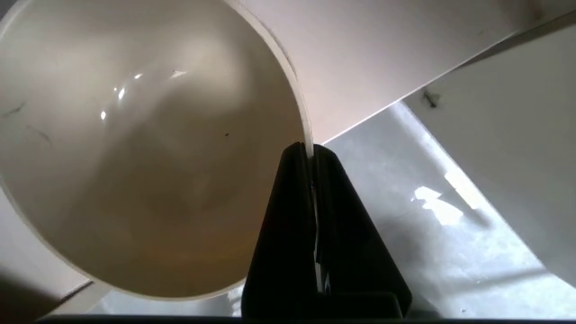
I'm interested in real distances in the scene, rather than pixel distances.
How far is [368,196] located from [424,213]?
0.11 m

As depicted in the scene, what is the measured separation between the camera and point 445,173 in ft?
1.77

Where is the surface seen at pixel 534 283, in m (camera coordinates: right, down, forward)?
(0.502, 0.245, 0.588)

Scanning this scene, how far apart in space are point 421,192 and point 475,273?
0.713 feet

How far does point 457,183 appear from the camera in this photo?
0.55 metres

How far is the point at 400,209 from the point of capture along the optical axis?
22.17 inches

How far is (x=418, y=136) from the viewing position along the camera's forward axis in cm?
53.4

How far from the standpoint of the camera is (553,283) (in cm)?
58.5

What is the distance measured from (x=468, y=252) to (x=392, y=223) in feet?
0.55

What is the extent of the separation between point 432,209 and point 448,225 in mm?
50

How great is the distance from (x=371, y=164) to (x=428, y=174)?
0.11m

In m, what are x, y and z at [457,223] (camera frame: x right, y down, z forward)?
(0.333, 0.120, 0.568)

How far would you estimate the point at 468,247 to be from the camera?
0.58 meters

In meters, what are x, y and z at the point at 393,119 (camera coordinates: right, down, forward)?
(0.194, -0.078, 0.530)

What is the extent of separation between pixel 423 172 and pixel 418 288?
0.26 meters

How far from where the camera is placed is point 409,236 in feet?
1.90

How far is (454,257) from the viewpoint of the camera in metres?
0.59

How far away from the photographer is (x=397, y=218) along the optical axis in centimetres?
56.9
